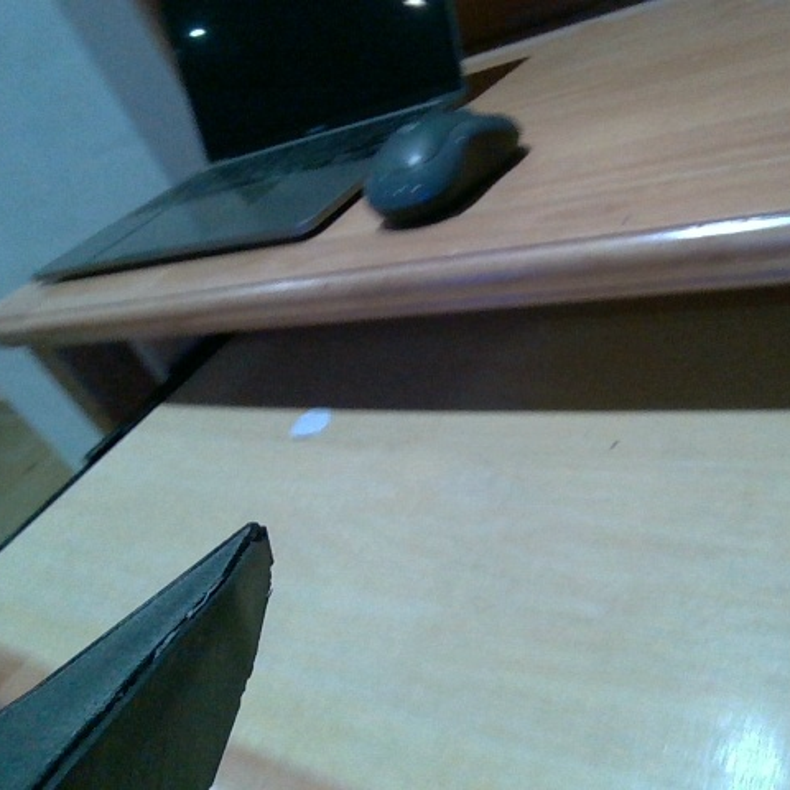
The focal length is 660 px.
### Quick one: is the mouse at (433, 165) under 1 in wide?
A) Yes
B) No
B

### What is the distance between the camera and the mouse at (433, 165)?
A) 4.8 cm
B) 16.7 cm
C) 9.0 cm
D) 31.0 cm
D

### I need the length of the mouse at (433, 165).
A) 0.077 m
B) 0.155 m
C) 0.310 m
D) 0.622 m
A

